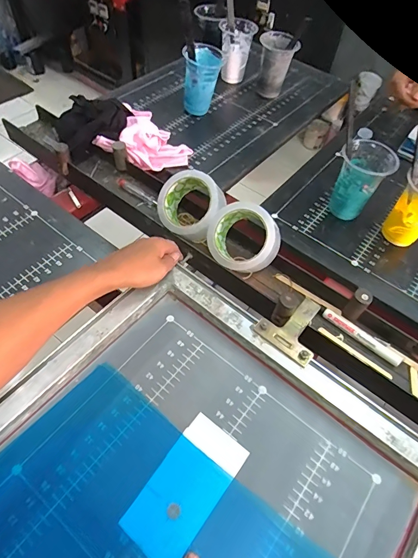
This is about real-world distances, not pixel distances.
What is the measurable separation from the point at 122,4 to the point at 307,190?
1832 mm

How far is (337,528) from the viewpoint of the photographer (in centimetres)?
39.2

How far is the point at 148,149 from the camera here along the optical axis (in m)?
0.721

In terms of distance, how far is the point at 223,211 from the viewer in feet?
1.813

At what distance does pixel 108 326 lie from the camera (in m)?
0.483

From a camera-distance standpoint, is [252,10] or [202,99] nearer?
[202,99]

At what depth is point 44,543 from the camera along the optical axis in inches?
14.51

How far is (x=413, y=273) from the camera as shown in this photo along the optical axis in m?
0.606

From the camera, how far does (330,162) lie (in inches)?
30.30

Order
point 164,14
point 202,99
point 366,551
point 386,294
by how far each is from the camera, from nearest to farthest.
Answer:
point 366,551 < point 386,294 < point 202,99 < point 164,14

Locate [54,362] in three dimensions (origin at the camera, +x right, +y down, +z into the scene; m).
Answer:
(-0.191, 0.103, 0.451)

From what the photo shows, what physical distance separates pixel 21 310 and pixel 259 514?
1.081 ft

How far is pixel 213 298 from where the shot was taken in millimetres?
518

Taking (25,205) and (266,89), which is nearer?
(25,205)

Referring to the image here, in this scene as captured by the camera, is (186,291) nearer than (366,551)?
No

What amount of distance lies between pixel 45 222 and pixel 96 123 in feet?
0.667

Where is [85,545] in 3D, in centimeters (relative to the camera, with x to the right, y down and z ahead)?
(-12.5, 26.9, 37.0)

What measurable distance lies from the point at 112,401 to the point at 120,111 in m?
0.529

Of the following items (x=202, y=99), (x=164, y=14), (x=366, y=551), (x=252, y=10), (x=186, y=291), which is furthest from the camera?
(x=164, y=14)

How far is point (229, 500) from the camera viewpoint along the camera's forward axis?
0.398 metres

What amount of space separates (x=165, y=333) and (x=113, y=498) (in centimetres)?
20.4

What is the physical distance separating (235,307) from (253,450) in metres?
0.186

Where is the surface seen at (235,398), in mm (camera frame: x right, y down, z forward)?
(34, 151, 463)
